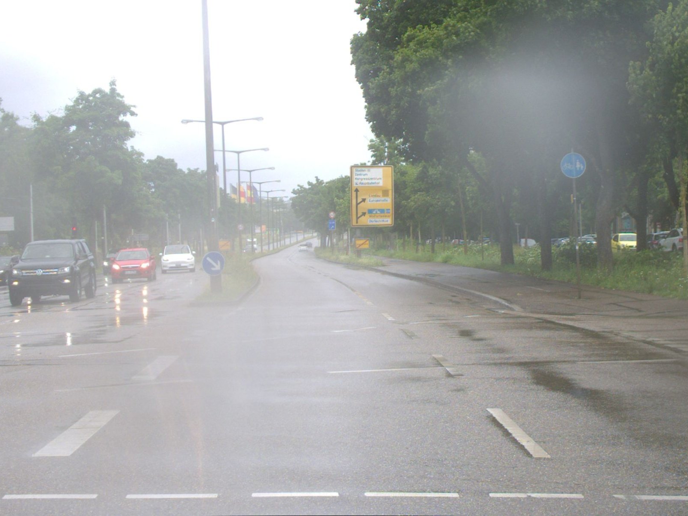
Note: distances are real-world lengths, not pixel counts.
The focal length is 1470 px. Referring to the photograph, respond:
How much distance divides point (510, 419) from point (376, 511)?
4207 mm

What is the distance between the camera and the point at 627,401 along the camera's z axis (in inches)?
525

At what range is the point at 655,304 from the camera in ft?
105

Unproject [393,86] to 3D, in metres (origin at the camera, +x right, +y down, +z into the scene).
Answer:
(2.00, -6.88, 59.59)

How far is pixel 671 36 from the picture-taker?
3504 cm

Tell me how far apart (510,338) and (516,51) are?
75.8 feet

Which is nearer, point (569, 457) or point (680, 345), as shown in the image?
point (569, 457)

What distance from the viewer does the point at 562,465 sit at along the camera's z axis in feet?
31.7

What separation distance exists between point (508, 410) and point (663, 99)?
2454 cm

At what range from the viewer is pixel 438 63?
52953 mm

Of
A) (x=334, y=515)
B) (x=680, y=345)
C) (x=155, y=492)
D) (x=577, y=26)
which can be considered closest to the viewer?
(x=334, y=515)

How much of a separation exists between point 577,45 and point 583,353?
2420 cm

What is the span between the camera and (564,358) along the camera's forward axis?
17.8 metres

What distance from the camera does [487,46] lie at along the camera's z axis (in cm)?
4267

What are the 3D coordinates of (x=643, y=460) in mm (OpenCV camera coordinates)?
(2047, 1376, 10117)

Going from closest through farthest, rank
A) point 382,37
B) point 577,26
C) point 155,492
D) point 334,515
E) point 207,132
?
point 334,515 → point 155,492 → point 207,132 → point 577,26 → point 382,37

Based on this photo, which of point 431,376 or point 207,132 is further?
point 207,132

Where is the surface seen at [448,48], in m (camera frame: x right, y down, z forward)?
(3.73, -7.43, 52.75)

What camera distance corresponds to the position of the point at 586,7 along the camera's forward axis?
40.4 m

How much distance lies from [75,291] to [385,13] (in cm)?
2568

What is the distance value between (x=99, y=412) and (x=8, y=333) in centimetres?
1235

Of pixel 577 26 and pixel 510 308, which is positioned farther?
pixel 577 26

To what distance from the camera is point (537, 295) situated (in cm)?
3733
